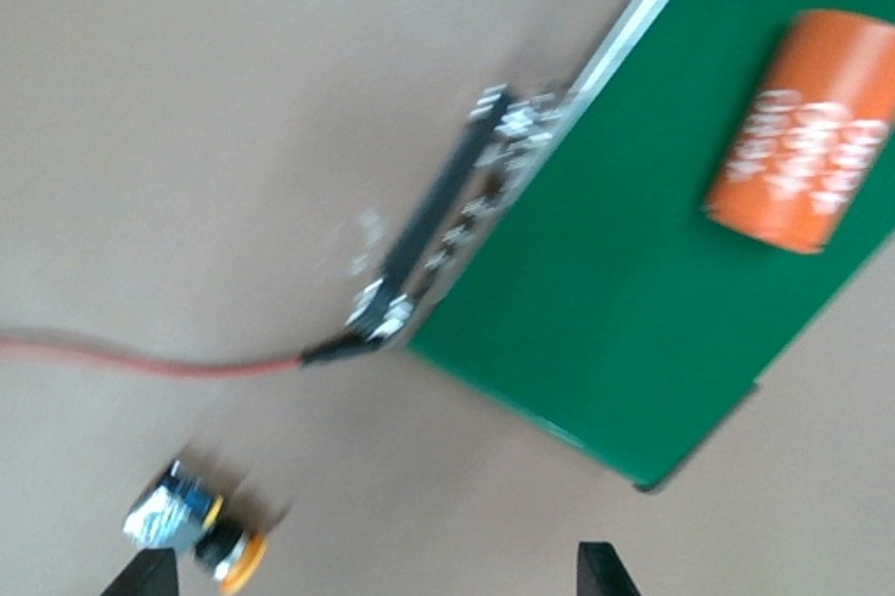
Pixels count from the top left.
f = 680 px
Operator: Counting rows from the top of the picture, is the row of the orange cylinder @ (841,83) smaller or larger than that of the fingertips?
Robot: The row number is smaller for the orange cylinder @ (841,83).
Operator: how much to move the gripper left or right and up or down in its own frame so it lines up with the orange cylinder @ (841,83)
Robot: The gripper should go 6.5 in to the right and 5.4 in up.
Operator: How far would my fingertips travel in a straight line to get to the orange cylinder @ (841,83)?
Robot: About 9.2 in straight-line.
